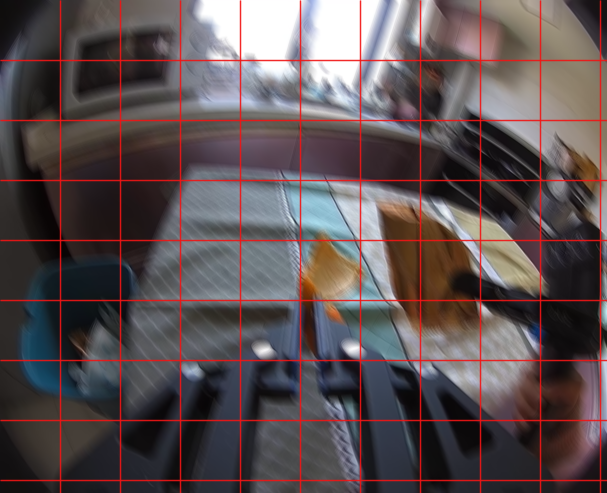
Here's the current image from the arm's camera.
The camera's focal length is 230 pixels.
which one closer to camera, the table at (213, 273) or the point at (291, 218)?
The table at (213, 273).
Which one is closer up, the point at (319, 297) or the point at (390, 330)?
The point at (319, 297).
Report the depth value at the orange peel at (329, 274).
5.9in.
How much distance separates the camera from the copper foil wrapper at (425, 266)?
6.7in.
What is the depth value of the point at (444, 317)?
6.3in.
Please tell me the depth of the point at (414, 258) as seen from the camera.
6.9in.
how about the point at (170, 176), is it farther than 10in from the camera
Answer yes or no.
Yes.
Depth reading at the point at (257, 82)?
35.8in.
